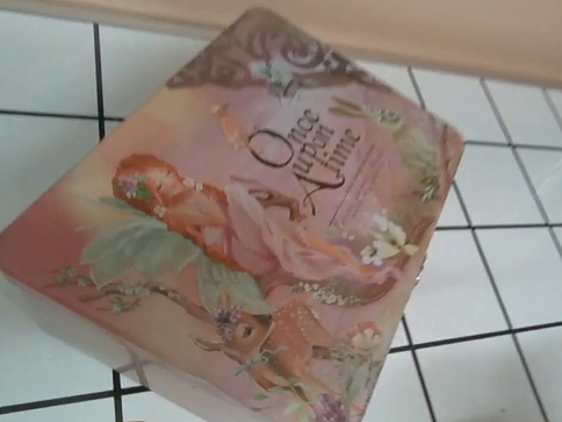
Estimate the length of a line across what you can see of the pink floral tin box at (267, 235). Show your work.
True size ≈ 17.7 cm
Edges: (105, 138), (400, 315)
Apparent size = √((400 - 105)² + (315 - 138)²) = 344 px
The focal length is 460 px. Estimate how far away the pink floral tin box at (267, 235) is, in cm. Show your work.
Depth = focal length · true size / apparent size = 460 · 17.7 / 344 = 23.7 cm
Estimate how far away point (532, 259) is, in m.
0.43
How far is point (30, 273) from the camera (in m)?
0.19
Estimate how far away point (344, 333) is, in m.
0.23
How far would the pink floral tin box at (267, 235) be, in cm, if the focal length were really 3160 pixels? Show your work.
Depth = focal length · true size / apparent size = 3160 · 17.7 / 344 = 162.6 cm
